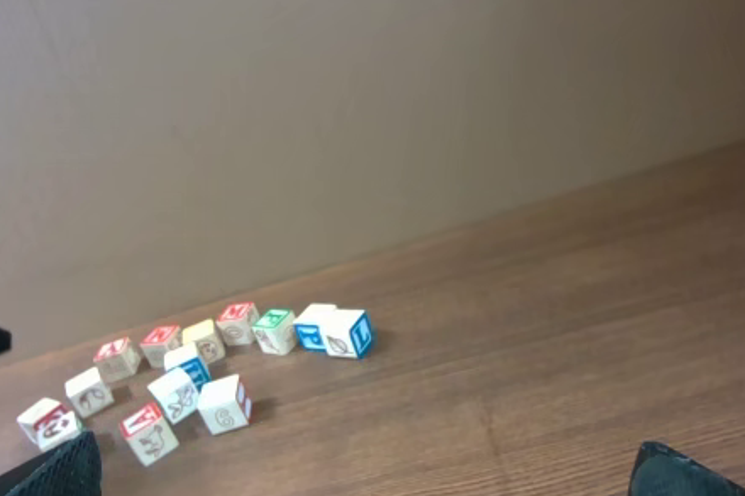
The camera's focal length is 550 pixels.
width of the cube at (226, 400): 3.7 centimeters.
